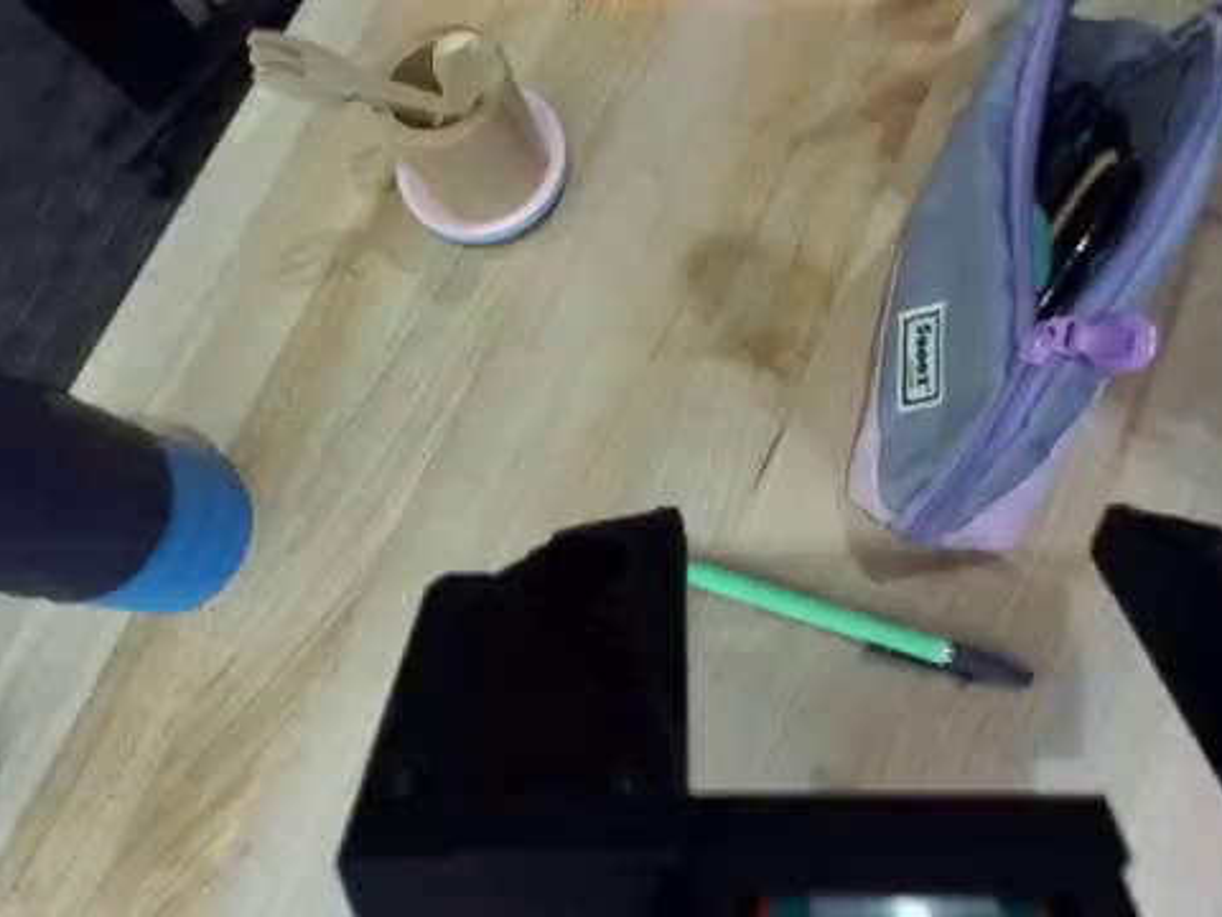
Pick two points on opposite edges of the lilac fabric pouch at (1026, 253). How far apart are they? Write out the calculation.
Actual span ≈ 9.4 cm
Endpoints: (912, 214), (1148, 295)
Span in the image = √((1148 − 912)² + (295 − 214)²) = 250 px
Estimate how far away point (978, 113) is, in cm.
33.9
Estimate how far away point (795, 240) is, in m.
0.421
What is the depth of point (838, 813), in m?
0.088
